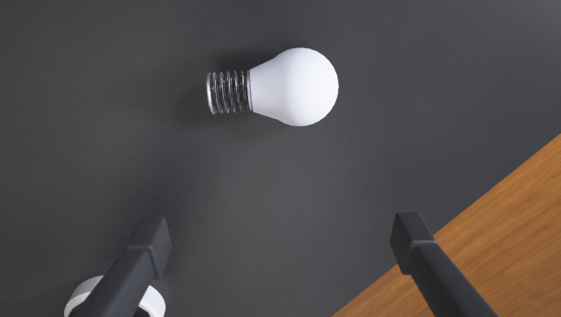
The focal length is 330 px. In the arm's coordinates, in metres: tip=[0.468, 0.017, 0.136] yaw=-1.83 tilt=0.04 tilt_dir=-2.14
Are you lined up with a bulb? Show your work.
Bulb: pixel (278, 88)
Going straight down, the gripper lands at: (271, 116)
Gap right in the image ~ 0.004 m
Gap up in the image ~ 0.020 m
Image right, in the arm's axes = (cos(yaw), sin(yaw)) = (cos(-1.83), sin(-1.83)) = (-0.256, -0.967)
Image up, in the arm's axes = (-sin(yaw), cos(yaw)) = (0.967, -0.256)
Move = gap right * image right + gap up * image up = 0.004 * (-0.256, -0.967) + 0.020 * (0.967, -0.256) = (0.018, -0.009) m
New position = tip + move = (0.468, 0.017) + (0.018, -0.009) = (0.486, 0.008) m
Length of the move = sqrt(0.018**2 + (-0.009)**2) = 0.02012 m
Lined up (within 0.02 m)? 0.02012 >= 0.02, so no
